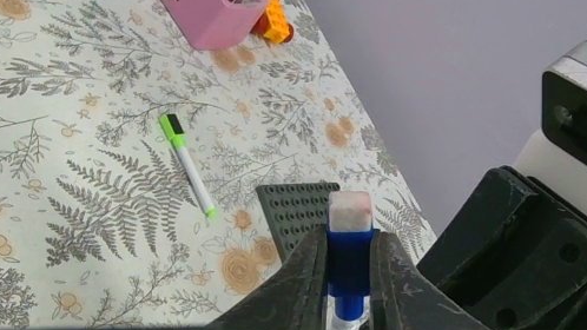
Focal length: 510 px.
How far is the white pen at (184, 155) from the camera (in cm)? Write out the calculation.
Physical size ≈ 10.5 cm
Endpoints: (166, 115), (212, 216)
Size in pixels = √((212 - 166)² + (216 - 115)²) = 111 px
Distance from the camera = focal length × physical size / size in pixels = 510 × 10.5 / 111 = 48.2 cm
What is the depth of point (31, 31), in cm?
42.5
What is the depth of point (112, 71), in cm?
46.9
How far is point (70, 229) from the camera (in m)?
0.374
